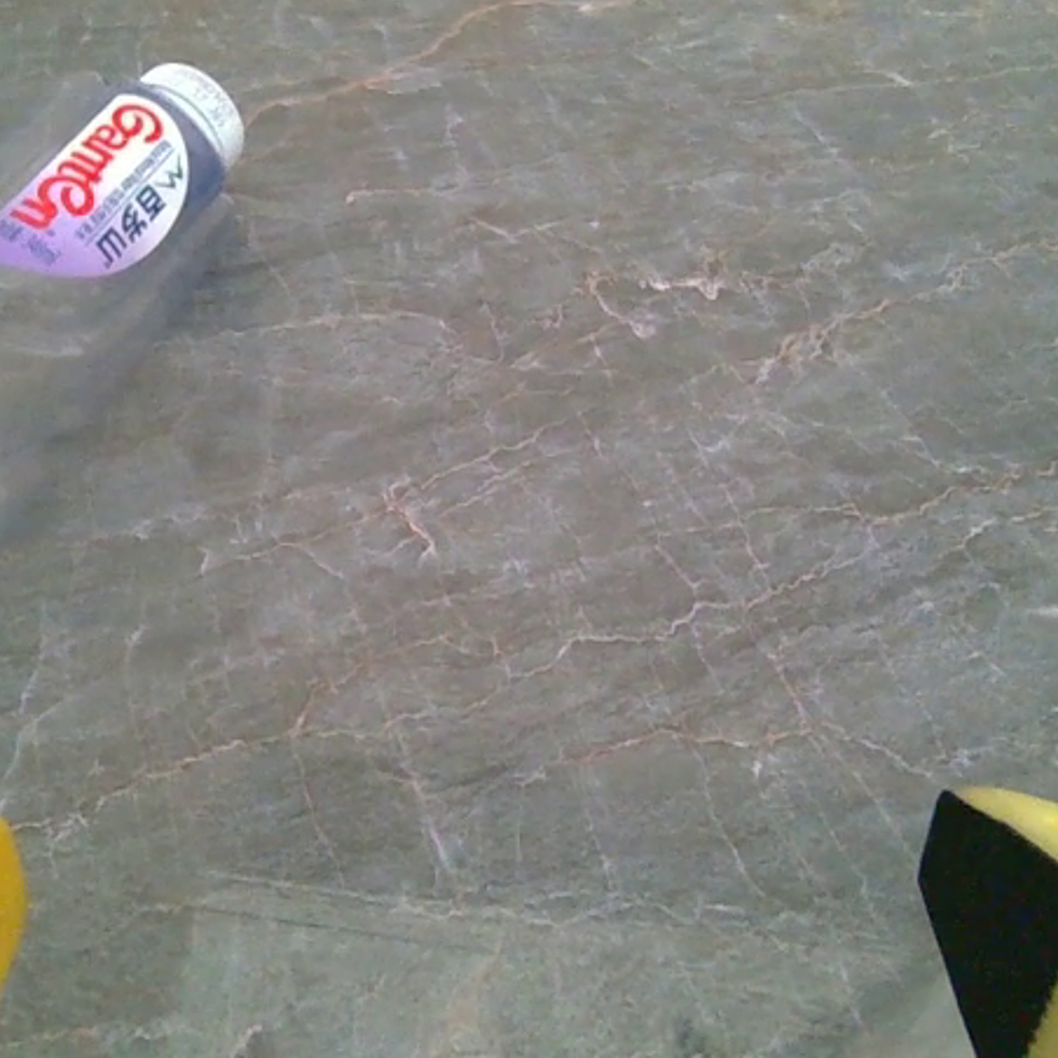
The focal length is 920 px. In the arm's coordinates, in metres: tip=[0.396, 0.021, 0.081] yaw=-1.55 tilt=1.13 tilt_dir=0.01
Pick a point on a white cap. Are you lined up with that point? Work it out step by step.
White cap: pixel (195, 92)
Where the gripper would land if it went straight down: (465, 986)
Error right in the picture ≈ -0.071 m
Error up in the picture ≈ 0.204 m
Picture right, in the arm's axes = (cos(yaw), sin(yaw)) = (cos(-1.55), sin(-1.55)) = (0.021, -1.000)
Picture up, in the arm's axes = (-sin(yaw), cos(yaw)) = (1.000, 0.021)
Move = error right × picture right + error up × picture up = -0.071 × (0.021, -1.000) + 0.204 × (1.000, 0.021) = (0.203, 0.075) m
Target = tip + move = (0.396, 0.021) + (0.203, 0.075) = (0.599, 0.096) m
Length of the move = √(0.203² + 0.075²) = 0.216 m
Lined up (within 0.02 m)? 0.216 ≥ 0.02, so no
